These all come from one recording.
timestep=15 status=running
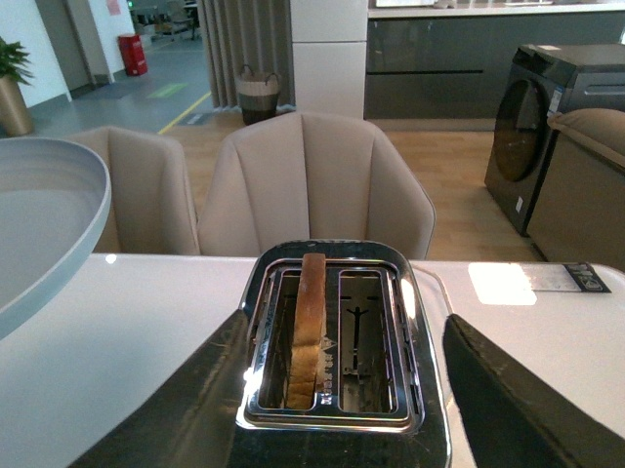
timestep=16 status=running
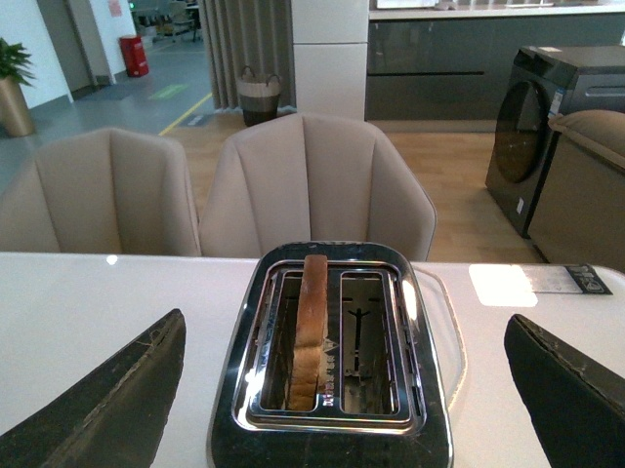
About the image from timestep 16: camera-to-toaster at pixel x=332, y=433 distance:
23.0cm.
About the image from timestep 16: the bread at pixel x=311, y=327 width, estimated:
1.9cm.
